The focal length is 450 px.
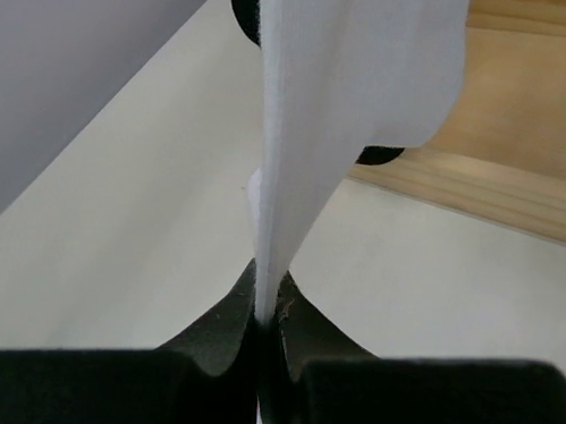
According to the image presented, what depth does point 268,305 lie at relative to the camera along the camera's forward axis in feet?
0.33

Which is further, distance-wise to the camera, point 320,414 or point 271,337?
point 271,337

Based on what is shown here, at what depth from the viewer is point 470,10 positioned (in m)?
0.45

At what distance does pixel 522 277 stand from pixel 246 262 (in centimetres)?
21.1

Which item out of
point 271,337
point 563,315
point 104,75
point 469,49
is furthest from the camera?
point 104,75

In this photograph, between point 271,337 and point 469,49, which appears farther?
point 469,49

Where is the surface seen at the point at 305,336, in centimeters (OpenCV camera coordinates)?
(0.4, 2.4, 8.6)

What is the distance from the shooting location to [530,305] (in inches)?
11.79

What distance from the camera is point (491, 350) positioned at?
291 millimetres

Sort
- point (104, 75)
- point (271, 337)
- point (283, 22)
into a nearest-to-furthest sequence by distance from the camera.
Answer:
1. point (283, 22)
2. point (271, 337)
3. point (104, 75)

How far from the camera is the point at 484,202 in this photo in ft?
1.07

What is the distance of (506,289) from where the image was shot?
310 mm

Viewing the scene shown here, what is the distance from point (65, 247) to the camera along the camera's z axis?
1.494ft

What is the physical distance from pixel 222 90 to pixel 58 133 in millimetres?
259

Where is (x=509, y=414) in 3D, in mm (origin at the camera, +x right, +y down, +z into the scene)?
(16, 14, 31)

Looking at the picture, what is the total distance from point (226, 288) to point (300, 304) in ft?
0.91

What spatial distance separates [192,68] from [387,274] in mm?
387

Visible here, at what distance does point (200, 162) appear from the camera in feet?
1.54

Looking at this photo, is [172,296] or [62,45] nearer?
[172,296]

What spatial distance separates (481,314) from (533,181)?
0.315 ft

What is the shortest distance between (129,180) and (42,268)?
0.12 m

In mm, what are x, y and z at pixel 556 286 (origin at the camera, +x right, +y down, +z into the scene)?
(186, 50, 302)

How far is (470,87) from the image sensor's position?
1.372ft
